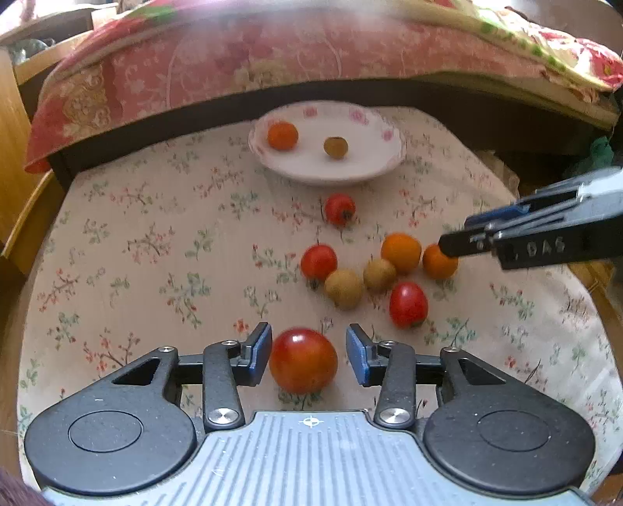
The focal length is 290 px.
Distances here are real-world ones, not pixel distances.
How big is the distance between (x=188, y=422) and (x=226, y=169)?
0.32 meters

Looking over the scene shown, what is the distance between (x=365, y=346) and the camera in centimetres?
11.5

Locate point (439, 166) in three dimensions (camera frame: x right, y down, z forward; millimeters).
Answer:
(164, -122, 330)

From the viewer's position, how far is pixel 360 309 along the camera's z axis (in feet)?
0.73

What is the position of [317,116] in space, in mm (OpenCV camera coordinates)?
(9, -201, 365)

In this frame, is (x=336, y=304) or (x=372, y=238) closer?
(x=336, y=304)

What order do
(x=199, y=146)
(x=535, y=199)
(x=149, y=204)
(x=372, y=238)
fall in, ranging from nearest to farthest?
(x=535, y=199) → (x=372, y=238) → (x=149, y=204) → (x=199, y=146)

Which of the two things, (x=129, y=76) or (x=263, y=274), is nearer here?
(x=263, y=274)

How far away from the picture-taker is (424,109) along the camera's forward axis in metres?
0.44

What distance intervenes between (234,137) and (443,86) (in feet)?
1.23

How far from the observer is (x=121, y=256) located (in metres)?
0.24

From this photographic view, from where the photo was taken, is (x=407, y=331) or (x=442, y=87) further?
(x=442, y=87)

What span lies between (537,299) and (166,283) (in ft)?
1.13

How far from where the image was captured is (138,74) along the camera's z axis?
0.29 meters

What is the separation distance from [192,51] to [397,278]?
38.0 centimetres

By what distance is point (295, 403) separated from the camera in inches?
7.01

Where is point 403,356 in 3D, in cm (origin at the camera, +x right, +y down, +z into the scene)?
(3.3, 3.3, 9.7)

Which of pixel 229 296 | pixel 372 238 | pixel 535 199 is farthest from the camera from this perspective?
pixel 372 238

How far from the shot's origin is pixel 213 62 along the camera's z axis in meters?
0.31

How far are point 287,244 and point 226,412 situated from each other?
0.674 ft

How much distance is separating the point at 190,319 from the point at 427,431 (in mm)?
201

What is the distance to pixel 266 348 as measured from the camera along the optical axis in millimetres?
129

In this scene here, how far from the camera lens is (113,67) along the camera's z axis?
26.5 cm
